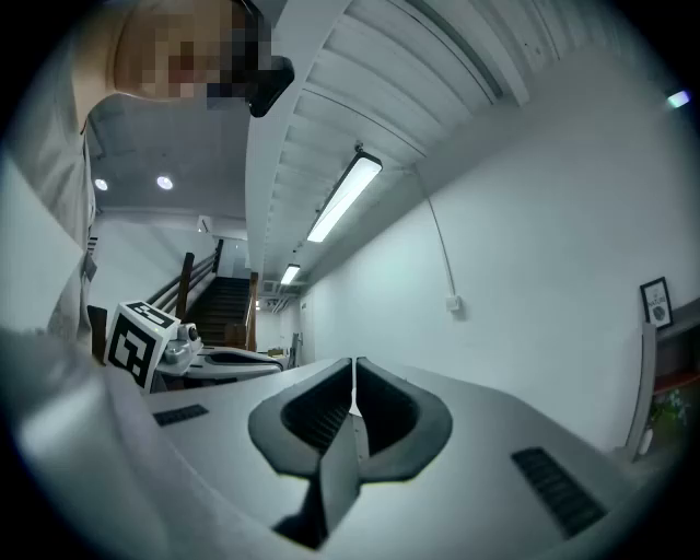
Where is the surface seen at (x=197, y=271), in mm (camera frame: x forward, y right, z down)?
(3031, -3602, -147)

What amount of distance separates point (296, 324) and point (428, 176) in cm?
459.7

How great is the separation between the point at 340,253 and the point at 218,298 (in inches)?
130.63

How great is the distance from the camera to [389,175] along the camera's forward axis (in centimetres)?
144.0

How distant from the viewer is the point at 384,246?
5.405ft

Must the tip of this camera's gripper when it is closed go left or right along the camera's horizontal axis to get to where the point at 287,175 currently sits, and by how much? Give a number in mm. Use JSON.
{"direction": "left", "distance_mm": 609}

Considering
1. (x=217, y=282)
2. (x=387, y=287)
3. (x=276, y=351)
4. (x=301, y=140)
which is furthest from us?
(x=276, y=351)

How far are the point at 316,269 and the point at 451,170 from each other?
2.979 metres

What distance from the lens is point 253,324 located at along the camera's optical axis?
2.758 meters

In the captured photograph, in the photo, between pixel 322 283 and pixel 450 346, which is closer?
pixel 450 346

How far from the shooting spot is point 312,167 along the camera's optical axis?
4.338 feet

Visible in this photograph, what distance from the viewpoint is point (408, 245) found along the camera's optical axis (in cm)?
136.4

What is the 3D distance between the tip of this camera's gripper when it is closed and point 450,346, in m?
1.148

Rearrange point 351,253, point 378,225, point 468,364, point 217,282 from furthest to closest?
point 217,282 > point 351,253 > point 378,225 > point 468,364

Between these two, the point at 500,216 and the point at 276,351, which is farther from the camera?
the point at 276,351

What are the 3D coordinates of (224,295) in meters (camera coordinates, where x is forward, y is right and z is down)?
(3.527, -3.173, 0.444)

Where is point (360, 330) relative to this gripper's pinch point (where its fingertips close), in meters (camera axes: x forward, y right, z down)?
(1.780, 0.103, 0.566)

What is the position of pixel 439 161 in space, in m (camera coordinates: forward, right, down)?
(1.098, 0.710, -0.955)

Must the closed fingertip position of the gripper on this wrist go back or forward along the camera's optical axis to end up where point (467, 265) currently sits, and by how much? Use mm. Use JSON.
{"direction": "forward", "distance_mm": 809}

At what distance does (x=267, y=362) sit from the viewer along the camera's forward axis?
0.176m

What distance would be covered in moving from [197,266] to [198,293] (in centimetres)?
64.1

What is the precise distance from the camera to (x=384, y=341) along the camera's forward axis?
152.7 centimetres

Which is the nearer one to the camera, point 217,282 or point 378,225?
point 378,225

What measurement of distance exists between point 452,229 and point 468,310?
1.804 feet

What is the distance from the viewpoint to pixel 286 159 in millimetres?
1194

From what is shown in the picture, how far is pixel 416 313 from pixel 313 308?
261.1 cm

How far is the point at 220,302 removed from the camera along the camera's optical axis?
131.17 inches
